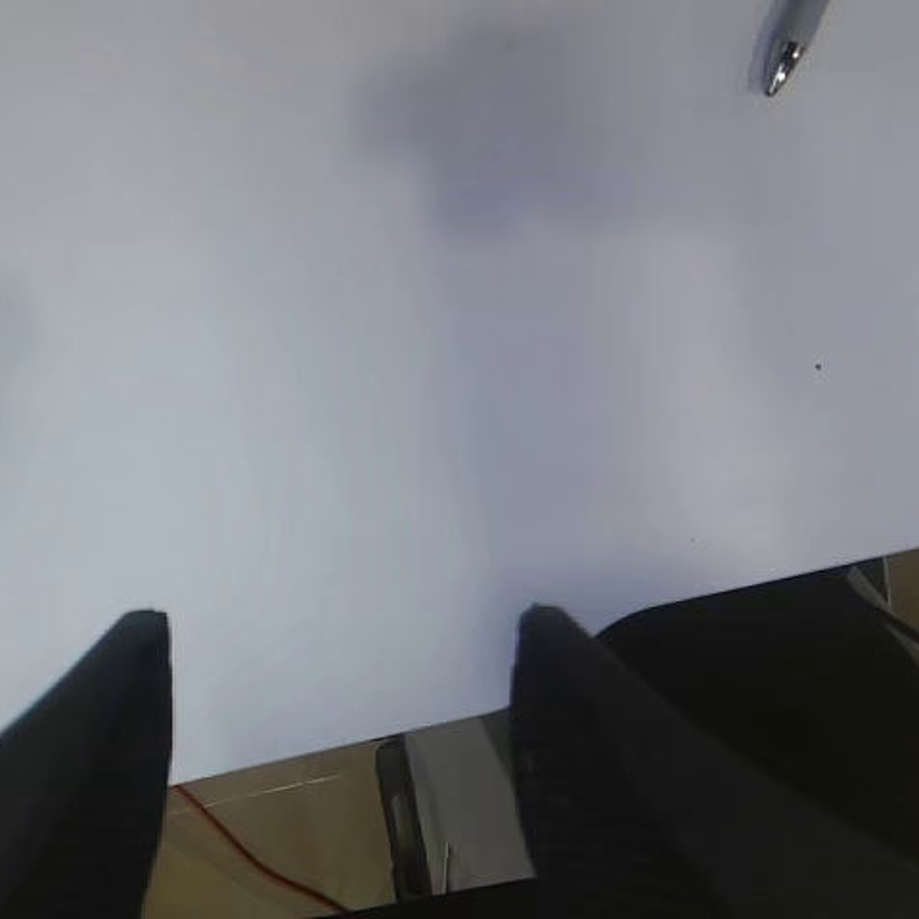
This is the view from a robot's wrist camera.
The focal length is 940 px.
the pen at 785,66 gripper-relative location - Right 0.144 meters, then up 0.072 meters, then forward 0.225 meters
